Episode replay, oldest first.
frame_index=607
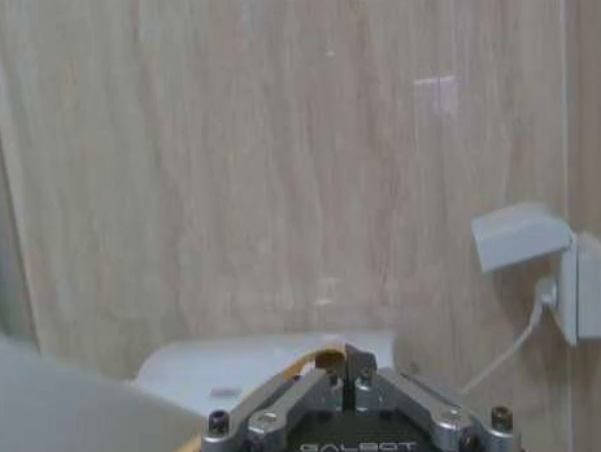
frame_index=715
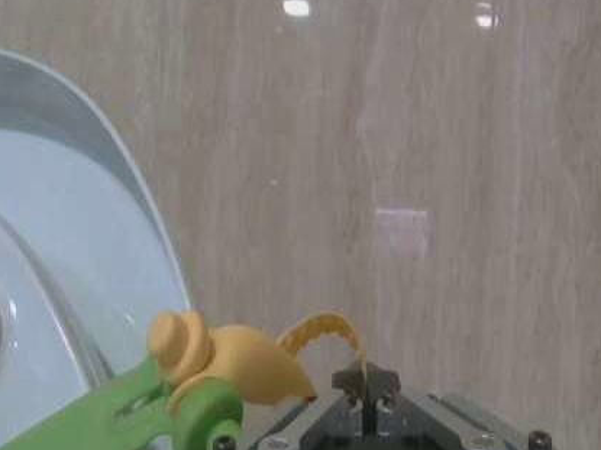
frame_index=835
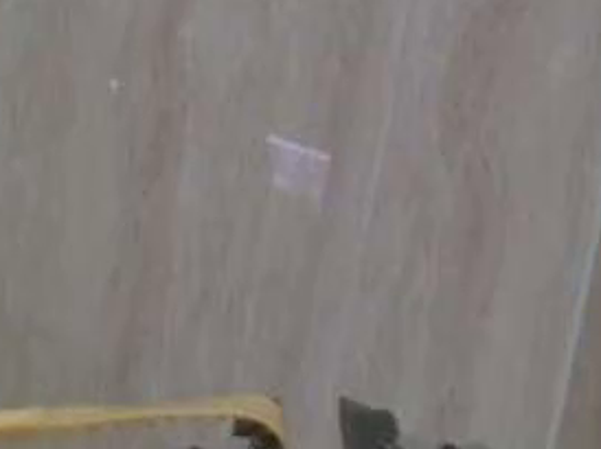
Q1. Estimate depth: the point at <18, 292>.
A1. 477 millimeters

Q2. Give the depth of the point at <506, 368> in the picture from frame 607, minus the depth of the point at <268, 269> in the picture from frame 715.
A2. 267 millimeters

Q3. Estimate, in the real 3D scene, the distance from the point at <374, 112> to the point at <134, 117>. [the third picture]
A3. 163 millimeters

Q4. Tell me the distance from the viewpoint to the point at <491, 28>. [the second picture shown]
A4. 415 millimeters

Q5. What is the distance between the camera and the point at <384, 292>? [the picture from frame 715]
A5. 420 millimeters

